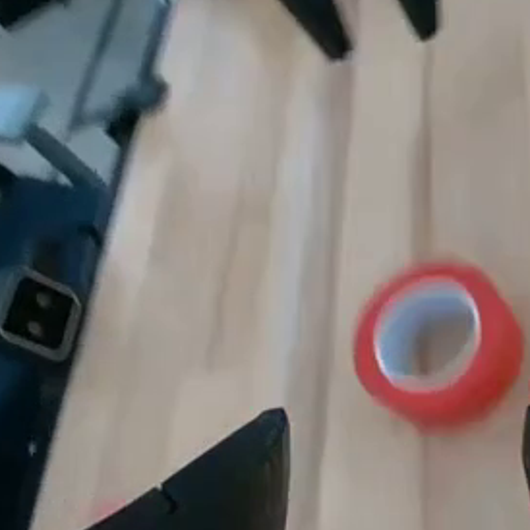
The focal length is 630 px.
the red tape roll est. width: 5.9 centimeters.
the red tape roll depth: 24.2 centimeters.
